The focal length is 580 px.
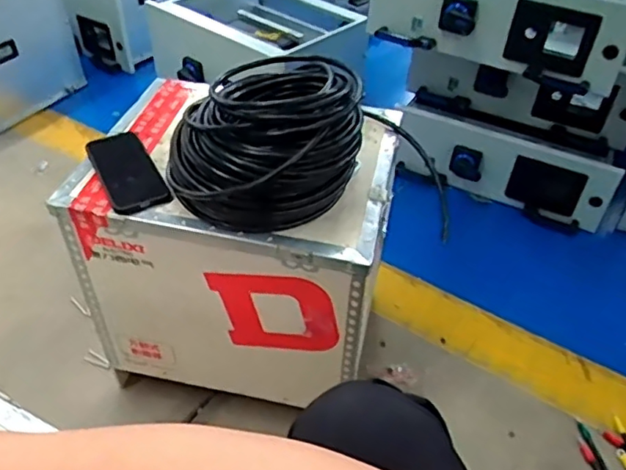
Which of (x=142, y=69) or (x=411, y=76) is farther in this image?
(x=142, y=69)

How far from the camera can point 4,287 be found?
49.81 inches

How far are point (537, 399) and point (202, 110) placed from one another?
2.755 ft

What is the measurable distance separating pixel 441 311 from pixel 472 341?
0.095m

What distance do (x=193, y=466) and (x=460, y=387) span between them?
3.138 ft

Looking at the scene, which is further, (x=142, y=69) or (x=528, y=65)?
(x=142, y=69)

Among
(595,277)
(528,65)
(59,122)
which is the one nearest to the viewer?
(528,65)

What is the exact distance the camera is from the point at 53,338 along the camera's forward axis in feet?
3.646

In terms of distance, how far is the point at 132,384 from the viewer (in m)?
1.083

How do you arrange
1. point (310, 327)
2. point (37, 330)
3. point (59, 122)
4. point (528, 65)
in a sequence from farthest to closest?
point (59, 122)
point (528, 65)
point (37, 330)
point (310, 327)

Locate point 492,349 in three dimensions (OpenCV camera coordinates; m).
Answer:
(0.372, 0.237, 1.190)

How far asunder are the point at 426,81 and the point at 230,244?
0.988 metres

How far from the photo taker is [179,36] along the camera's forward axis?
168.9 centimetres

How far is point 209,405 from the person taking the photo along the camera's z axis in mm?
1088

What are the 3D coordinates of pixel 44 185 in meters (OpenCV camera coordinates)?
(-0.740, -0.136, 1.586)

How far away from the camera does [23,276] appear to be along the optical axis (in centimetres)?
128.1

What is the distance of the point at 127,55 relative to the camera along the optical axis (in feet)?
6.372

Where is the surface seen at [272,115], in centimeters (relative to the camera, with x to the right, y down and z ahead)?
(-4.9, -14.4, 69.6)

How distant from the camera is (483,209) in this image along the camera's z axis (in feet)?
4.951

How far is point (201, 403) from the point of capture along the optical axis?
1.077 m

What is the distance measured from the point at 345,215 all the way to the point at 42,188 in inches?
43.81

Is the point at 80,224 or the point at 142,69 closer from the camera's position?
the point at 80,224

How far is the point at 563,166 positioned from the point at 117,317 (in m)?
1.077
